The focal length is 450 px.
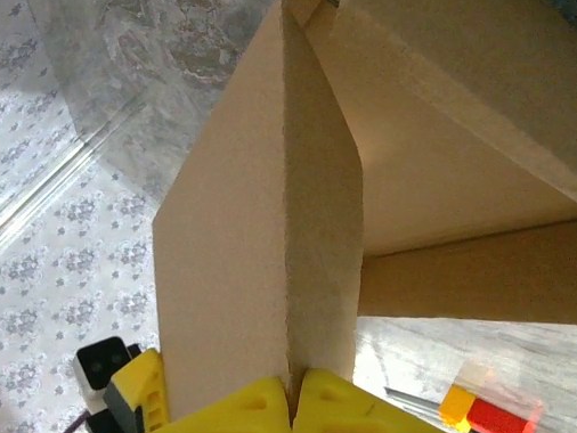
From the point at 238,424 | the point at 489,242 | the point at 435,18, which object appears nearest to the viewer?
the point at 238,424

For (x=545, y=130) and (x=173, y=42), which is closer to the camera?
(x=545, y=130)

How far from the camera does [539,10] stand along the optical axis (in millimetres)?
111

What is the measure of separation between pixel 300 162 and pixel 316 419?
0.053m

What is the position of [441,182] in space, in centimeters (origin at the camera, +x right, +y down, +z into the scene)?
(7.6, -1.6, 22.1)

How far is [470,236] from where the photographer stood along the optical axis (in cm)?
26.3

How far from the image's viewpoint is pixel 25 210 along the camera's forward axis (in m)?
0.724

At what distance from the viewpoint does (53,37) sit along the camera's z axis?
454 mm

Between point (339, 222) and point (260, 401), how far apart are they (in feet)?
0.172

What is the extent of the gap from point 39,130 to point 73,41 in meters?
0.245

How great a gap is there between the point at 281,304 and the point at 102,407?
337 mm

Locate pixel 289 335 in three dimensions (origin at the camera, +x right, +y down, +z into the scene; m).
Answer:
(0.000, 0.025, 0.091)

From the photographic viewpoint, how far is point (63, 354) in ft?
2.339

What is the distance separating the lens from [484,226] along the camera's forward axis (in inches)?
9.67

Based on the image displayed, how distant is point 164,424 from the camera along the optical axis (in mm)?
308

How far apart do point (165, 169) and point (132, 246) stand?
25.6cm

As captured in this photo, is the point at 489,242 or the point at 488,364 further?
the point at 488,364

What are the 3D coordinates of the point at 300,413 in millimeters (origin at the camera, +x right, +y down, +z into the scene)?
(2, 32, 72)

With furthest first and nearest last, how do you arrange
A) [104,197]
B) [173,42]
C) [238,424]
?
1. [104,197]
2. [173,42]
3. [238,424]

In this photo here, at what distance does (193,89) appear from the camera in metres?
0.353

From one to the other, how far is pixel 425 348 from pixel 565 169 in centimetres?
43.4

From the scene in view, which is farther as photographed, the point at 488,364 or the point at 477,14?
the point at 488,364

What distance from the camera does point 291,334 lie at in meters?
0.091
